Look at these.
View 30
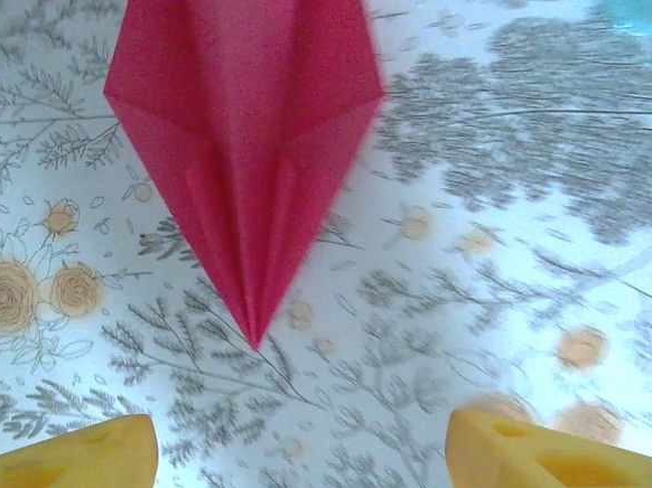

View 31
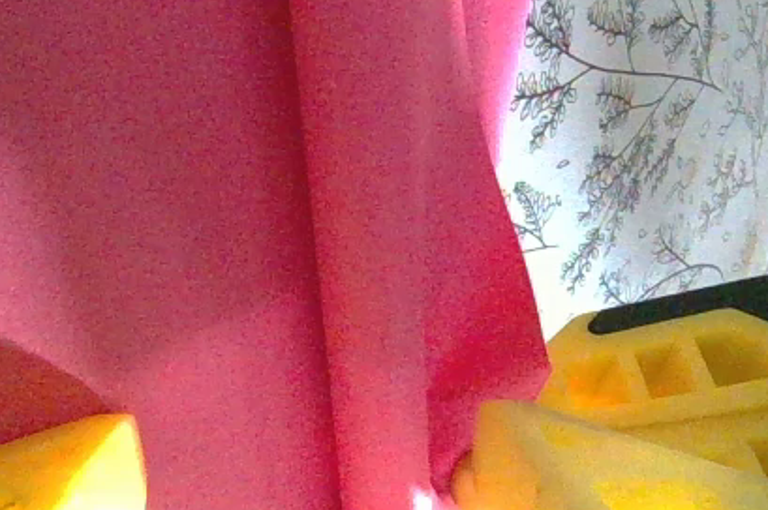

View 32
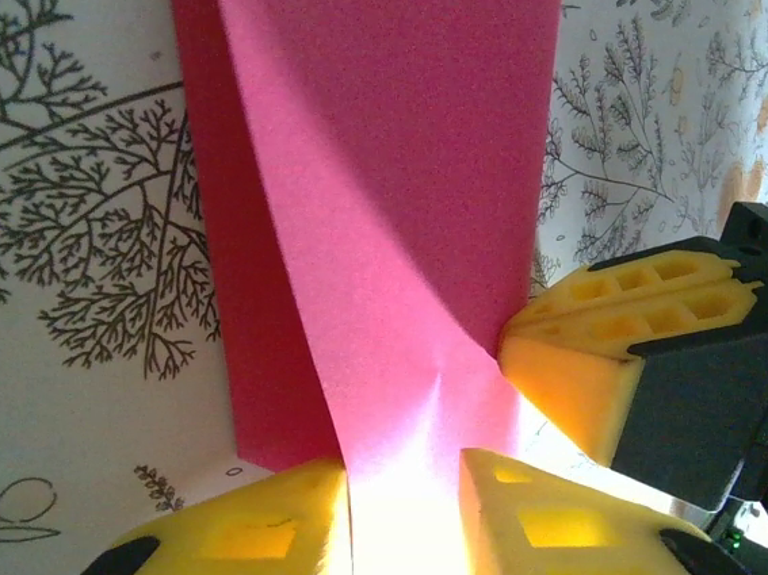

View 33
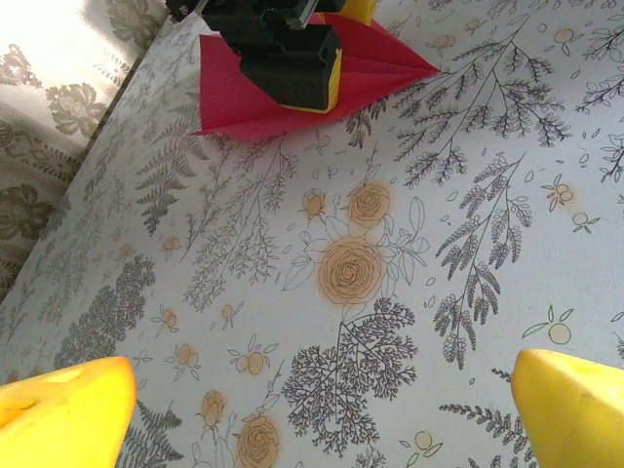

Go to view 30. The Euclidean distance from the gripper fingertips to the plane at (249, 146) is 5 inches.
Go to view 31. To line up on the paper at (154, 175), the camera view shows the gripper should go up.
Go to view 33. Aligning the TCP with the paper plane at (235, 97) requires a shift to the left.
